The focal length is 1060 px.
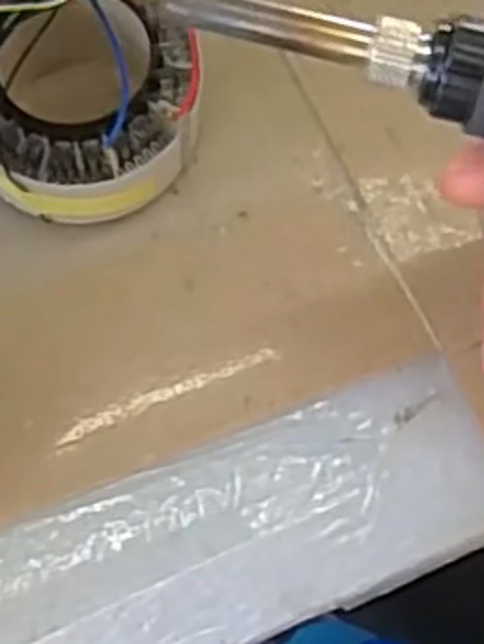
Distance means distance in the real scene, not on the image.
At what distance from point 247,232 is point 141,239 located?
3.0 cm

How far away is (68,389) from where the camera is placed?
0.920 feet

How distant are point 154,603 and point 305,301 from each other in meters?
0.088

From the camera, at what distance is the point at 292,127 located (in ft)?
1.014

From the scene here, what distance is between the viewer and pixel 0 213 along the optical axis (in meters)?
0.290

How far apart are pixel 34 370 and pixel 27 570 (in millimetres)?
51

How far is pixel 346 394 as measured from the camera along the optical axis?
288 mm

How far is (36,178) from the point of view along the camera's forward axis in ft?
0.880

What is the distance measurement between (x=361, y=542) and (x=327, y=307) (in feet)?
0.204

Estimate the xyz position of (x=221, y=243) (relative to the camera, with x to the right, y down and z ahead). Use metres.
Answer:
(-0.006, -0.022, 0.293)

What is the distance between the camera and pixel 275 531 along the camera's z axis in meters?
0.279

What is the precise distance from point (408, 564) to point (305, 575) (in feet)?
0.091

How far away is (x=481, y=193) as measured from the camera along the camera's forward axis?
20.5cm

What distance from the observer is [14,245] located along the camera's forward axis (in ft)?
0.947

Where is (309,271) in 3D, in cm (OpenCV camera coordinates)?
(1.9, -1.4, 29.5)

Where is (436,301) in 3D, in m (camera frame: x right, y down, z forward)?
(0.053, -0.006, 0.293)

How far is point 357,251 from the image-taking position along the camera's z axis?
298 mm
